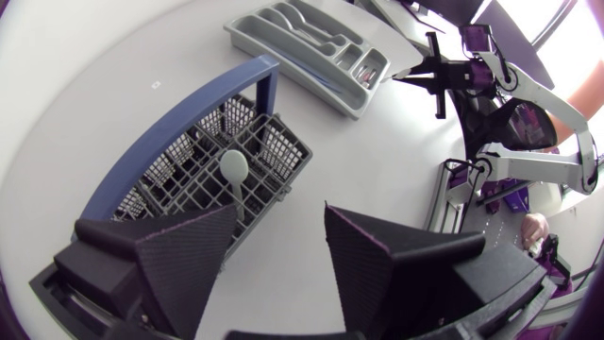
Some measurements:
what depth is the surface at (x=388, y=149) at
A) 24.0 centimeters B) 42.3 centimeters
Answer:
B) 42.3 centimeters
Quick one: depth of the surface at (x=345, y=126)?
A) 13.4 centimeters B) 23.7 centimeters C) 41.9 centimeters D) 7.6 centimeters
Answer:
C) 41.9 centimeters
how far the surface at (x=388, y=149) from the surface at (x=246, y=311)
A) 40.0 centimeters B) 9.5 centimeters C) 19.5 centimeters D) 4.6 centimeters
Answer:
A) 40.0 centimeters
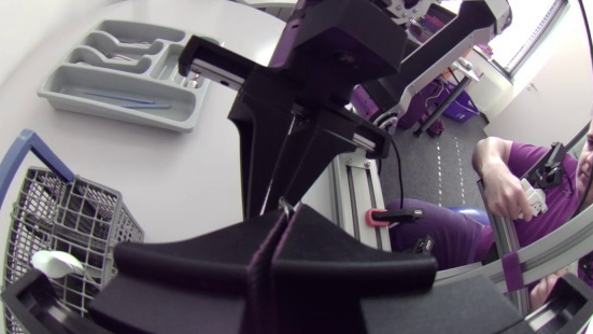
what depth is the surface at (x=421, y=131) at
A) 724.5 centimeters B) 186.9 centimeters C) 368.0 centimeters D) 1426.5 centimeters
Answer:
B) 186.9 centimeters
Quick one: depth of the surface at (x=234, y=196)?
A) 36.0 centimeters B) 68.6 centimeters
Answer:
A) 36.0 centimeters
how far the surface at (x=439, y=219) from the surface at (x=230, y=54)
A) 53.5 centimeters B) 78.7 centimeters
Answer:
B) 78.7 centimeters
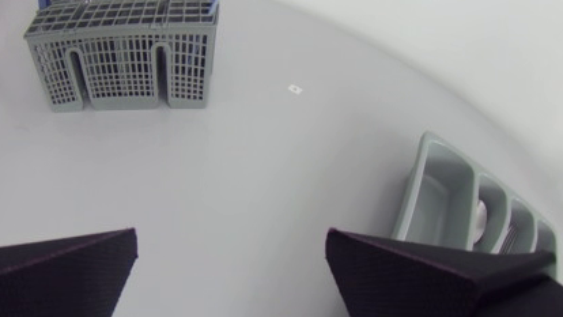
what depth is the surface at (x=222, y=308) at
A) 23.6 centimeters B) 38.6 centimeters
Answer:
A) 23.6 centimeters
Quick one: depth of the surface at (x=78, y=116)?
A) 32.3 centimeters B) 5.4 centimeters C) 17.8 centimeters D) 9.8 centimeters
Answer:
A) 32.3 centimeters
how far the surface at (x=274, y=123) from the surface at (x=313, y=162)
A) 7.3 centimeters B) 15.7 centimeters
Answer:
A) 7.3 centimeters
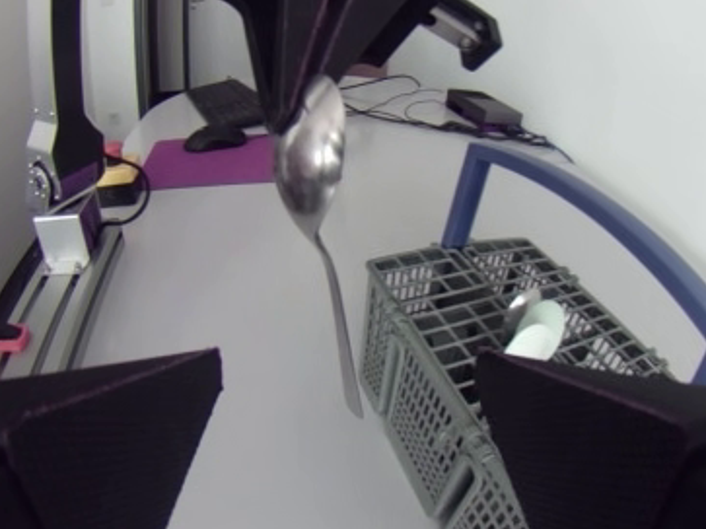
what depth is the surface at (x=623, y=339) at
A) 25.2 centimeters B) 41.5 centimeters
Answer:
A) 25.2 centimeters
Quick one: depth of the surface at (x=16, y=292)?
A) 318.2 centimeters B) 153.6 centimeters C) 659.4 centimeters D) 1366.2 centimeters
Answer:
B) 153.6 centimeters
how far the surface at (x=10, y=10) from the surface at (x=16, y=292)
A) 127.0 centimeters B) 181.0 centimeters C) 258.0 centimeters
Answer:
A) 127.0 centimeters
